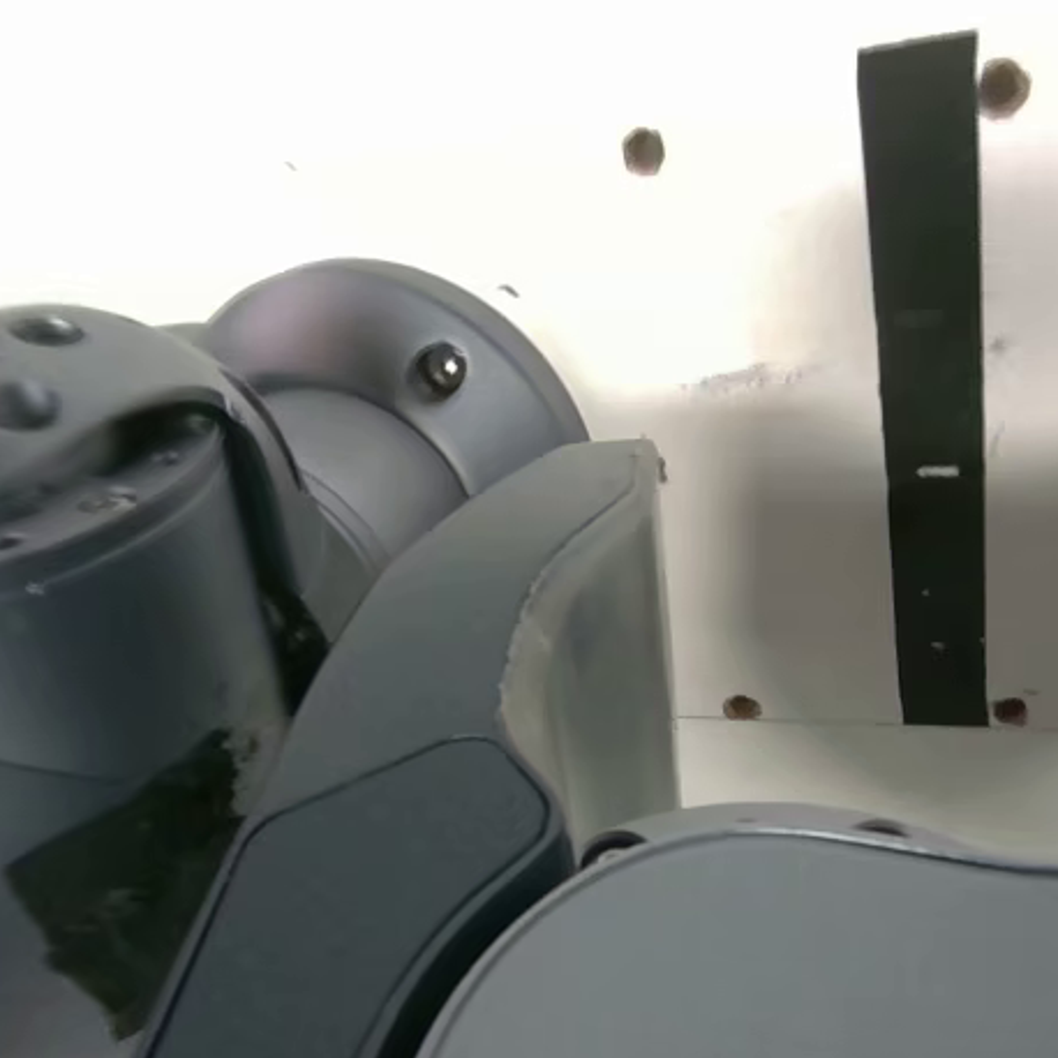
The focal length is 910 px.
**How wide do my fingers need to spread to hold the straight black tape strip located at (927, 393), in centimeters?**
2.0 centimeters

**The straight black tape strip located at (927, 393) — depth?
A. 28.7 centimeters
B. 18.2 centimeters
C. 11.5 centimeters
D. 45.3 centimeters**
B.

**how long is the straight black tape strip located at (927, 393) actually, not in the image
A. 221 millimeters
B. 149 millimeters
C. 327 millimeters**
B.

